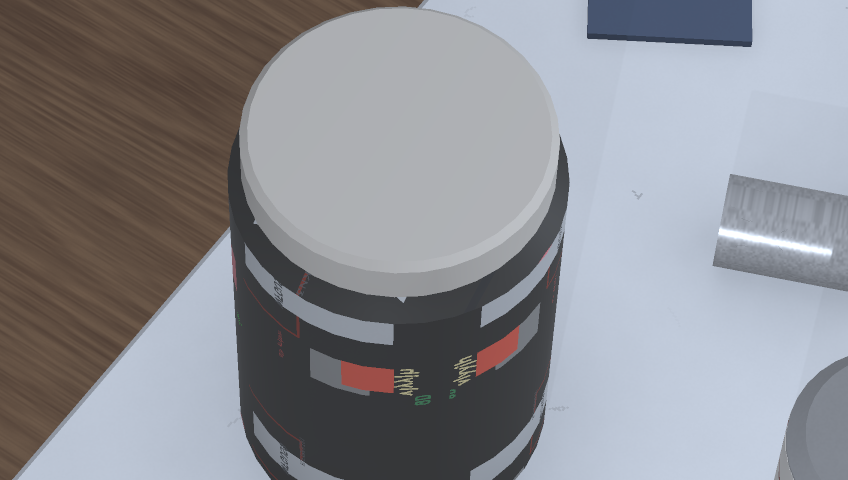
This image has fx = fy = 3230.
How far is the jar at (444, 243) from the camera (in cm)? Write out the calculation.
Real size: about 8.2 cm
Edge pixels: (231, 243), (562, 243)
Apparent size = 562 - 231 = 331 px
Distance from the camera = focal length * real size / apparent size = 3230 * 8.2 / 331 = 80.0 cm
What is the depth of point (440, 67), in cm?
79.6
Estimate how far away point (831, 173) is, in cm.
94.6
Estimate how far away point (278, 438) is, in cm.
85.6
